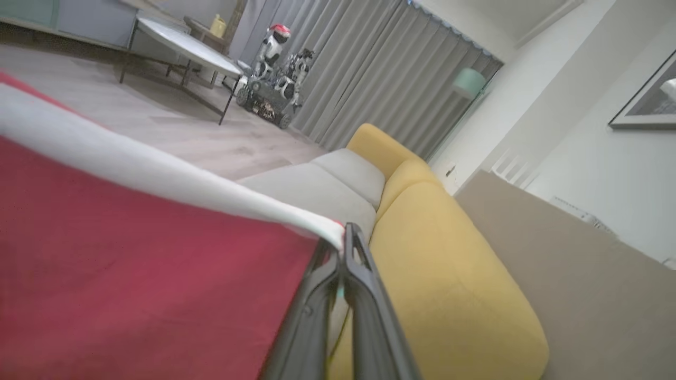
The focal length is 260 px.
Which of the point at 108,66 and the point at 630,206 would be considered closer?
the point at 630,206

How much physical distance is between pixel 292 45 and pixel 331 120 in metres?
1.10

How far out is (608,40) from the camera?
1302mm

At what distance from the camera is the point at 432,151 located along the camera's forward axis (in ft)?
11.37

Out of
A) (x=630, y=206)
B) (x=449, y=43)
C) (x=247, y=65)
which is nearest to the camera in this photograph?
(x=630, y=206)

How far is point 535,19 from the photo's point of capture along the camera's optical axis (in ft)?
7.93

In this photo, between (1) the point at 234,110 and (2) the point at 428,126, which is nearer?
(1) the point at 234,110

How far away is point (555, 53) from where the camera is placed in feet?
5.36

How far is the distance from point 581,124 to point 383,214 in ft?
3.97

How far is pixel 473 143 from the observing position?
2.04 metres

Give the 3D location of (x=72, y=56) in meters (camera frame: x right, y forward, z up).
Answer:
(-1.860, 1.703, 1.085)

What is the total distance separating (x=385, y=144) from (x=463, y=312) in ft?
8.07

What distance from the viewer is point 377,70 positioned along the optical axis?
3.34 meters

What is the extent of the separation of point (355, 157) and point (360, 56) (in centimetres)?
170.7

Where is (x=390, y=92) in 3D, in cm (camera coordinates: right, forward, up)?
(66.6, 337.9, 154.5)

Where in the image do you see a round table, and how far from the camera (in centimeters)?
[185, 48], 170.1 centimeters

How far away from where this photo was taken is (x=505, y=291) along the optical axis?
512 millimetres

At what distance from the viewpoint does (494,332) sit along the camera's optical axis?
46.6 cm
